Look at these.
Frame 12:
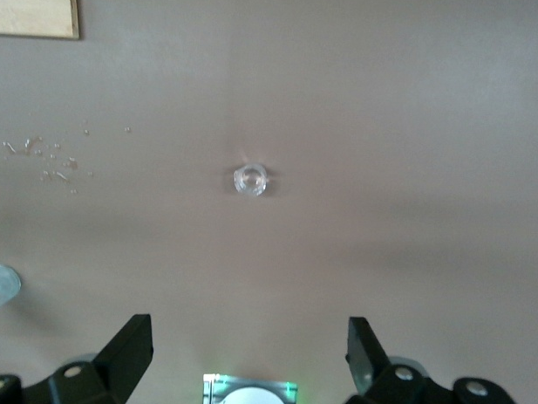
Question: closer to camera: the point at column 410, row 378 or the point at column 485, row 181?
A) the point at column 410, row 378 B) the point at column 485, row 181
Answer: A

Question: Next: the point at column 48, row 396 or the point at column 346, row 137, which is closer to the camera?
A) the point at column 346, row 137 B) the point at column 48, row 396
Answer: B

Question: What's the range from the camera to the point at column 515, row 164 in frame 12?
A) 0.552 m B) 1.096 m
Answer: A

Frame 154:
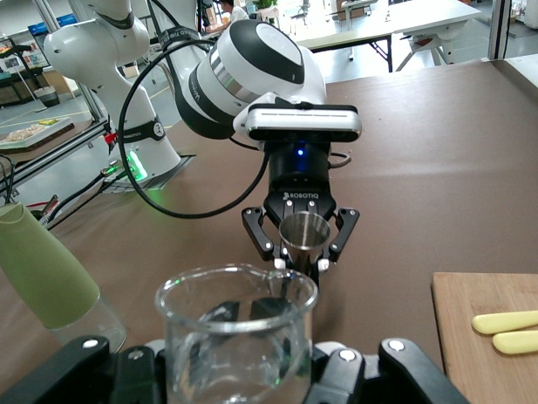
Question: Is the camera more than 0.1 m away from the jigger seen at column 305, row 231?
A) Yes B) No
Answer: A

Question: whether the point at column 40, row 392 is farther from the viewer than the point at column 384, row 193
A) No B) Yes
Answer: A

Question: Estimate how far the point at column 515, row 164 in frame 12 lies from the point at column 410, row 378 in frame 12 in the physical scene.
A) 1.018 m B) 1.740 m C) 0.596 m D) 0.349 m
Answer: C

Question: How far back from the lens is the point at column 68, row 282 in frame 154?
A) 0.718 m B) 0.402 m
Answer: B

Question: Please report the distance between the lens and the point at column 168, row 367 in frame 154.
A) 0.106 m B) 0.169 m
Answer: A

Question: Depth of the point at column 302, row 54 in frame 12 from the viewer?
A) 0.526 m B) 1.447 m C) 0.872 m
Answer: A

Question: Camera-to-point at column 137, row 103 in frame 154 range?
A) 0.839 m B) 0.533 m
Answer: A

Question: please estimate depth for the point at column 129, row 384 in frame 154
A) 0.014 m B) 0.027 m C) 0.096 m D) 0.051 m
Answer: C

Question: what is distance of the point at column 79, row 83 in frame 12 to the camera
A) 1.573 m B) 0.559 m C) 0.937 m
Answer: B

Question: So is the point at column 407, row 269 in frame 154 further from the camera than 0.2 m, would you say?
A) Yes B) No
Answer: A

